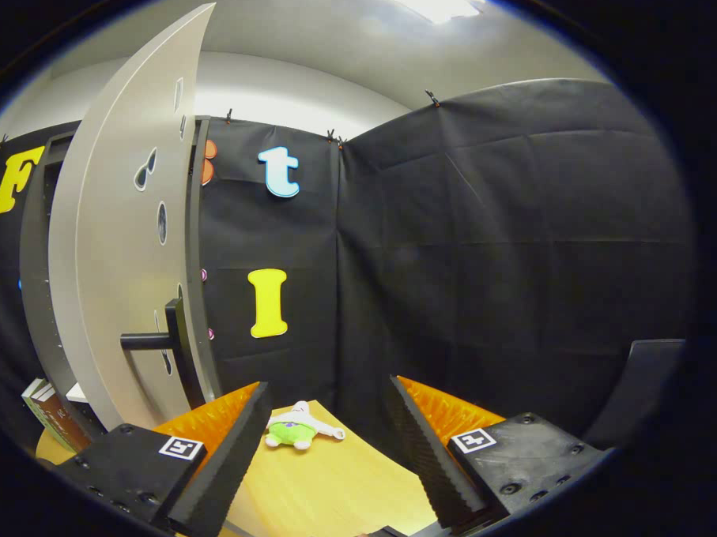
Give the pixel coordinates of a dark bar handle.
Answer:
(160, 341)

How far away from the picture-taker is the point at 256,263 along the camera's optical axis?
853 millimetres

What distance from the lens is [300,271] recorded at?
95.5 cm

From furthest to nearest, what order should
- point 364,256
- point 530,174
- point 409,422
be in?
point 364,256
point 530,174
point 409,422

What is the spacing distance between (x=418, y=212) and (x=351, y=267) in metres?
0.38

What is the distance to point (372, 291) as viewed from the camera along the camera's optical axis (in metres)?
0.94

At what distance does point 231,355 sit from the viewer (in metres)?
0.80

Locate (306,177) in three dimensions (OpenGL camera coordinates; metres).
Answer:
(-0.199, 0.422, -0.964)

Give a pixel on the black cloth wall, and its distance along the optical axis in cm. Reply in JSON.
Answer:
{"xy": [508, 242], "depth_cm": 58.3}

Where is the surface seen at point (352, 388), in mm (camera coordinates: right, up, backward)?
(-13, -594, -1008)

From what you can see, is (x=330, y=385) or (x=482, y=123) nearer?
(x=482, y=123)

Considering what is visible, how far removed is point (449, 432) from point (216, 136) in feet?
3.49

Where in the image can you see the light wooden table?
[334, 487]

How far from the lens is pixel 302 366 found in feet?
3.17

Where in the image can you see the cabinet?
[36, 282]

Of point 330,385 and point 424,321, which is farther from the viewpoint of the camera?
point 330,385

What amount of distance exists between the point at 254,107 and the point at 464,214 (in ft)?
3.38

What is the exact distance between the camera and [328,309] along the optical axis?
3.371 ft

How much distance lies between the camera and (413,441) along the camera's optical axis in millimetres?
88

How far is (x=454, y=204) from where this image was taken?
0.68 metres

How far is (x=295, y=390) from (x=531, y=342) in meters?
0.90
